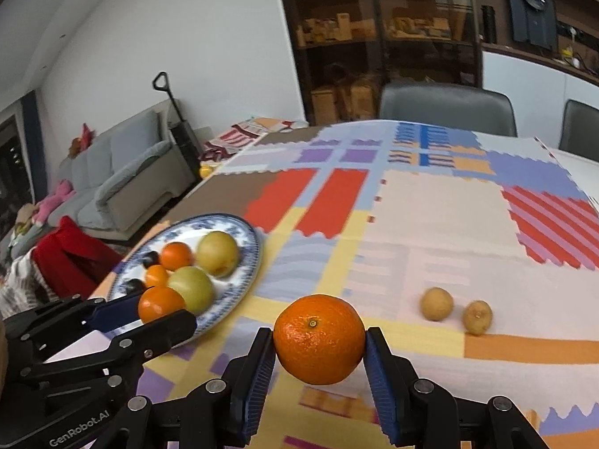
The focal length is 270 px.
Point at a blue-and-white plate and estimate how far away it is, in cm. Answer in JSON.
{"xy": [190, 231], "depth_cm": 35.8}
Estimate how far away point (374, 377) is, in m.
0.09
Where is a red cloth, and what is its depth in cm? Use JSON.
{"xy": [89, 263], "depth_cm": 42.6}
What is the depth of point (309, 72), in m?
1.11
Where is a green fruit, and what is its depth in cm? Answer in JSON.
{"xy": [195, 287], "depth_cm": 23.1}
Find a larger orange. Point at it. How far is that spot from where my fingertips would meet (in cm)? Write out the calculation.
Where the fingertips would meet: at (321, 337), depth ~ 12.9 cm
Larger orange: at (318, 335), depth ~ 10.0 cm
Forward = object depth - fingertip depth = 10.0 - 12.9 = -2.9 cm
Right of the fingertips ~ -0.1 cm
Down from the fingertips ~ -0.9 cm
Straight-line distance = sqrt(forward**2 + right**2 + down**2) = sqrt((-2.9)**2 + (-0.1)**2 + (-0.9)**2) = 3.0 cm
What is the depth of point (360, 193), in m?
0.37
